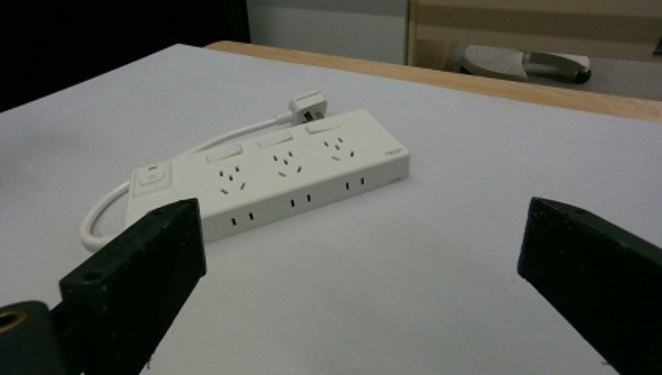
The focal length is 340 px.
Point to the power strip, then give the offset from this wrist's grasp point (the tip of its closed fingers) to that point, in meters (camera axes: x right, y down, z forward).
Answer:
[274,177], offset (-0.051, -0.014, 0.143)

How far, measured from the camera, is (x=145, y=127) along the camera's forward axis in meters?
0.387

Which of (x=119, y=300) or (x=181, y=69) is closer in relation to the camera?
(x=119, y=300)

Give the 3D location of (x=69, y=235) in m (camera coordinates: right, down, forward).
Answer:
(-0.201, 0.037, 0.260)

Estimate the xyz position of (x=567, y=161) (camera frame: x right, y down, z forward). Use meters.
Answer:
(0.196, -0.021, 0.278)

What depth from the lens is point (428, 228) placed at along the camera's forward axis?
0.770 ft

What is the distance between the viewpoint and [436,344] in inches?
6.85

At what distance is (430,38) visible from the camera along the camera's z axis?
143.1cm

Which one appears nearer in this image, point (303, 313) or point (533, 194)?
point (303, 313)

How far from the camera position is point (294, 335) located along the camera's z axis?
184 millimetres

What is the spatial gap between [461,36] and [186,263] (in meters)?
1.546

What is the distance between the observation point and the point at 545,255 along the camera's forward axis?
8.5cm

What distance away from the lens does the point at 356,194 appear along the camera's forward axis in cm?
26.8

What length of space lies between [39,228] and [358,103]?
31.5 centimetres

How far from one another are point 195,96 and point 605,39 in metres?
1.410

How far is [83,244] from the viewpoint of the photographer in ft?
0.805

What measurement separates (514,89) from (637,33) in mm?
1128

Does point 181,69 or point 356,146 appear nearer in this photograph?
point 356,146
